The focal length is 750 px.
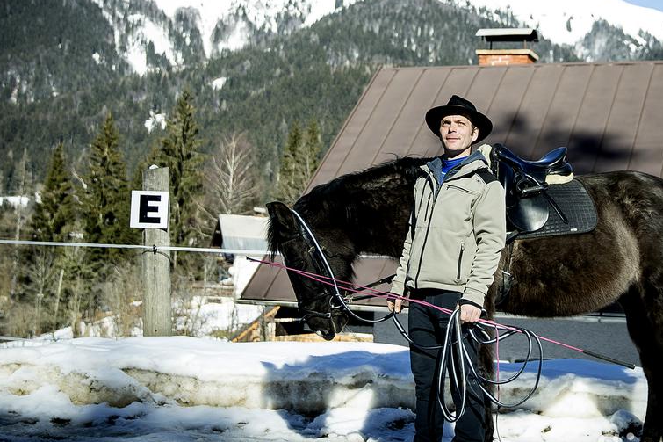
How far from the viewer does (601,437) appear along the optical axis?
466cm

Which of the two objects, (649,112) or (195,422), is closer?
(195,422)

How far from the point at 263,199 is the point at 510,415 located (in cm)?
7533

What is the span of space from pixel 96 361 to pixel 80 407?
1.24 feet

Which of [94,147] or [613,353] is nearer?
[613,353]

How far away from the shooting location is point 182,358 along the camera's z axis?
5.59 meters

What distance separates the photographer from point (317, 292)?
4430 mm

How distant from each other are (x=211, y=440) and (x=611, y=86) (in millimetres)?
9585

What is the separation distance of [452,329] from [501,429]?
1.41 m

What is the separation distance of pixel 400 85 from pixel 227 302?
27.3m

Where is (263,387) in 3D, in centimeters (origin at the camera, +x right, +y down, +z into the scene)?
(-47, 116, 533)

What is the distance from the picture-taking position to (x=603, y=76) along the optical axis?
12186 mm

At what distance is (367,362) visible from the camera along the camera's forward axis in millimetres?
5600

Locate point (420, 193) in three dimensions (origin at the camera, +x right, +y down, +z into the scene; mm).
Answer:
(474, -146, 4009)

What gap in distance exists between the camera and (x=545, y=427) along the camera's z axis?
190 inches

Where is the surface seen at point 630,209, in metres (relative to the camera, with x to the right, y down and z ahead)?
(1.87, -0.07, 4.67)

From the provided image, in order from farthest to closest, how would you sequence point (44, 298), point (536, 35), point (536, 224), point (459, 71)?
point (44, 298)
point (536, 35)
point (459, 71)
point (536, 224)

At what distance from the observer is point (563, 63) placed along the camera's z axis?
13.4 m

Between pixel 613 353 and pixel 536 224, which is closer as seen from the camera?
pixel 536 224

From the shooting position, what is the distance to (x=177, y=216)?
50735mm

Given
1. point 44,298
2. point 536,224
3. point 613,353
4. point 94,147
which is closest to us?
point 536,224

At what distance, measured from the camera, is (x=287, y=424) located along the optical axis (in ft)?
16.6

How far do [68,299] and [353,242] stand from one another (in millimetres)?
44134
